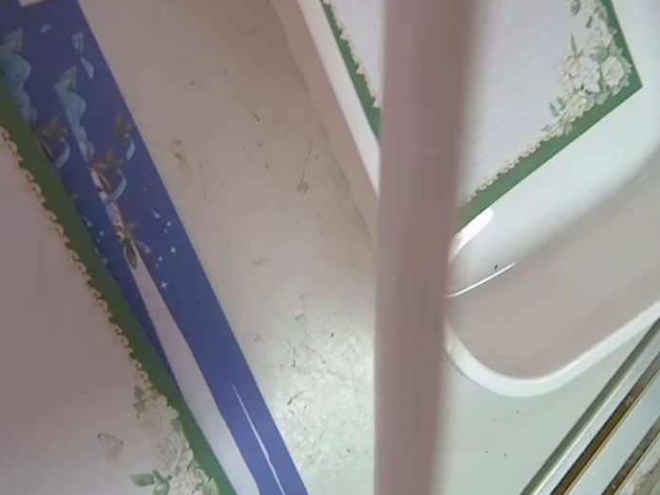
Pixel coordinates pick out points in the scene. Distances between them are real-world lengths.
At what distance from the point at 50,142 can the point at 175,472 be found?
13.8 cm

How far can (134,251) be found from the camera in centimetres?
27.2

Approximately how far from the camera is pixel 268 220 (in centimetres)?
29.3

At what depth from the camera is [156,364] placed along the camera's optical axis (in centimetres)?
27.6

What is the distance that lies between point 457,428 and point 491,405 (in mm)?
23

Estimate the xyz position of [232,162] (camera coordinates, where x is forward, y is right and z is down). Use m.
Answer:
(0.287, -0.042, -0.035)

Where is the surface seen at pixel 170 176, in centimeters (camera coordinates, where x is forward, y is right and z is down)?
(27.8, -6.6, -2.8)

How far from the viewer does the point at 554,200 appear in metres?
0.346

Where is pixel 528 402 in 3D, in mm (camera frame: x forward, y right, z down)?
(350, 111, 80)

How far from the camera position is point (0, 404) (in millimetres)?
257

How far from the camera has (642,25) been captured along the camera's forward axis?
0.359 m

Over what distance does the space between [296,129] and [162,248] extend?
78mm

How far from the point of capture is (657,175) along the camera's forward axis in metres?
0.366

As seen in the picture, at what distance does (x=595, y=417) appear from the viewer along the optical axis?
1.205 ft

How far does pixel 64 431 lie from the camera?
26.5 cm

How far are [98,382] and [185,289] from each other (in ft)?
0.161

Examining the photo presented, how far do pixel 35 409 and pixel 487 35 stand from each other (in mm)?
263
